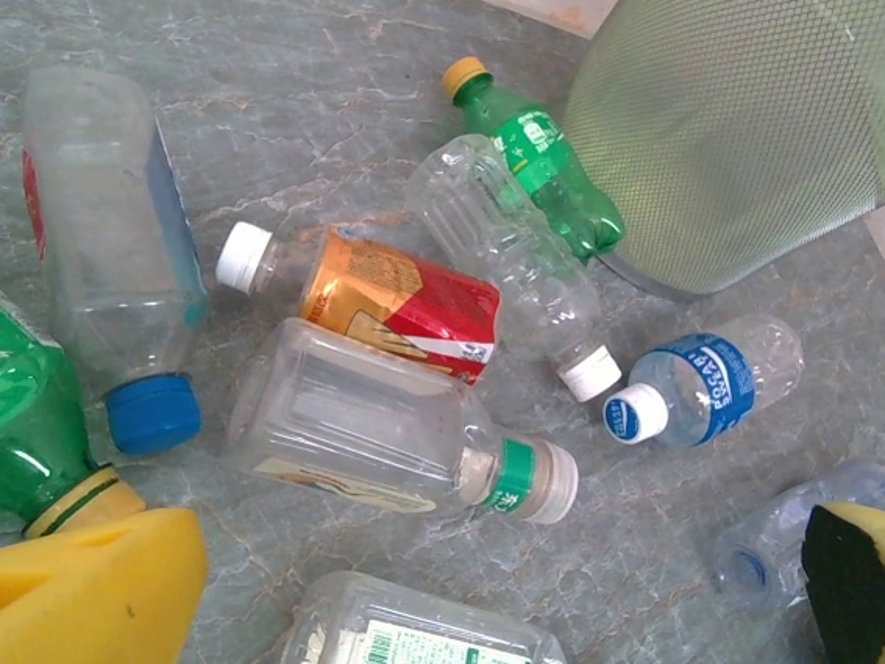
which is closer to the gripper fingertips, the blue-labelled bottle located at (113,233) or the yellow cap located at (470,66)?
blue-labelled bottle

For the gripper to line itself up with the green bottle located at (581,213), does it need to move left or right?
right

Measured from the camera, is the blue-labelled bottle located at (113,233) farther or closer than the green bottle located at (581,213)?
closer

